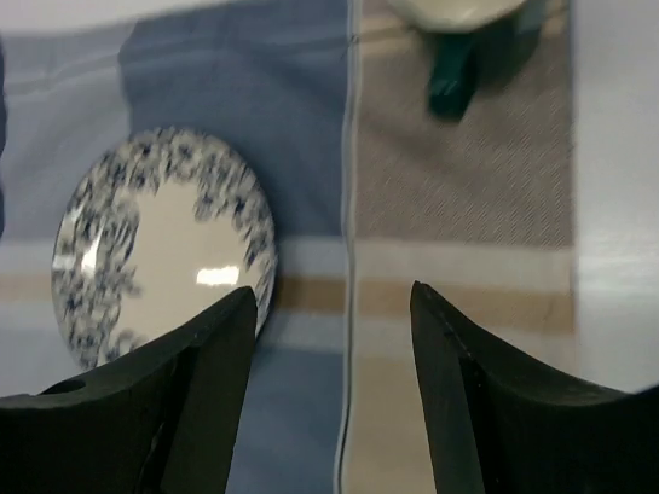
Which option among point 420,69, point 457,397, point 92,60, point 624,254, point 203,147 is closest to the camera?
point 457,397

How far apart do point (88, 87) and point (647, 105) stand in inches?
17.36

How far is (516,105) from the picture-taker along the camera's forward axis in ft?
0.979

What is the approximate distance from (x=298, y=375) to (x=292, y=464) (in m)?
0.062

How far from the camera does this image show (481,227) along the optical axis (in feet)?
0.987

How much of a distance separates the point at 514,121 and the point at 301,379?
226 mm

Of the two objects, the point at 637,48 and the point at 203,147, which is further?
the point at 203,147

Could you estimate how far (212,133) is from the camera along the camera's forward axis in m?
0.379

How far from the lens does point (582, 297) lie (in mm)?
278

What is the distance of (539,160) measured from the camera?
11.45 inches

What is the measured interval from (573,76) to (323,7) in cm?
18.6

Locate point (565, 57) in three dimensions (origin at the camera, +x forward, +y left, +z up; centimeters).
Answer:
(29.0, -14.9, 12.0)

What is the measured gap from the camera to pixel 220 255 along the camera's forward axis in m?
0.370

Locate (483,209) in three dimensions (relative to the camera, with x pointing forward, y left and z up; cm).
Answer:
(30.1, -9.8, 2.4)

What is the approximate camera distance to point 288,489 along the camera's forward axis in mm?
338

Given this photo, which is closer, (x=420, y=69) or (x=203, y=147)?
(x=420, y=69)

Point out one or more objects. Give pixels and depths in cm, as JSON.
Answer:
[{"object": "plate", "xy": [160, 244], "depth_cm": 39.3}]

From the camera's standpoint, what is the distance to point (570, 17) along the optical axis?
0.953 feet
